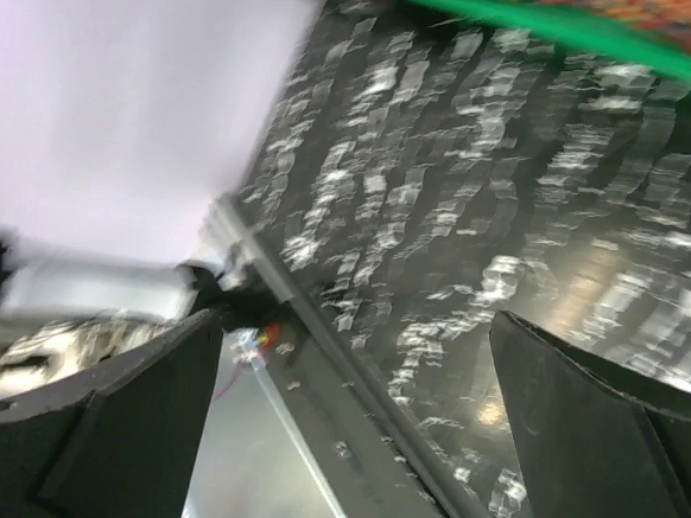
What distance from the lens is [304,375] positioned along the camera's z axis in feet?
2.090

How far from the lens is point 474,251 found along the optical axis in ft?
1.524

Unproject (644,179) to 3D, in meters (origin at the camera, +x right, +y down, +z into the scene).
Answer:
(0.235, -0.063, 0.356)

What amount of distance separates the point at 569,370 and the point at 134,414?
8.8cm

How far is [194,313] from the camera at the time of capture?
2.053 ft

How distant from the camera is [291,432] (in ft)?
2.109

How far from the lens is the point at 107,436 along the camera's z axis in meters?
0.083

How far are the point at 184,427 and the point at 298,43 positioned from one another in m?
0.765

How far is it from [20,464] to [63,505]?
0.044 ft

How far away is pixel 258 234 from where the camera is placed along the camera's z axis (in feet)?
2.569

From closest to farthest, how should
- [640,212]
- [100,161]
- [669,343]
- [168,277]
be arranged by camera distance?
[669,343] < [640,212] < [168,277] < [100,161]

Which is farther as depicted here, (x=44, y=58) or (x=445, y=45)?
(x=44, y=58)

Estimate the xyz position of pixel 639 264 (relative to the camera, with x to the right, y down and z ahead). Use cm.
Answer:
(22.8, 0.5, 35.0)

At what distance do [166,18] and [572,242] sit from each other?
26.44 inches

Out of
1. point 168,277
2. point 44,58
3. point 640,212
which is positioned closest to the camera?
point 640,212

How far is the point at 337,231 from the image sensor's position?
62.9 centimetres

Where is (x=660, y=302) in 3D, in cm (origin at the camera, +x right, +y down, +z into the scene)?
(23.5, 3.3, 33.6)

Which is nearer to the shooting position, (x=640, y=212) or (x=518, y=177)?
(x=640, y=212)

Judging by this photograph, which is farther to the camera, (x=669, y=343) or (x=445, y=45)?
(x=445, y=45)

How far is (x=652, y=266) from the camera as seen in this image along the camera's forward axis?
34.4cm

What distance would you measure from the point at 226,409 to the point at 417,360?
42.0 cm

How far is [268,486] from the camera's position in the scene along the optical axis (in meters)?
0.665

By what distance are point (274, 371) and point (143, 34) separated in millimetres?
549
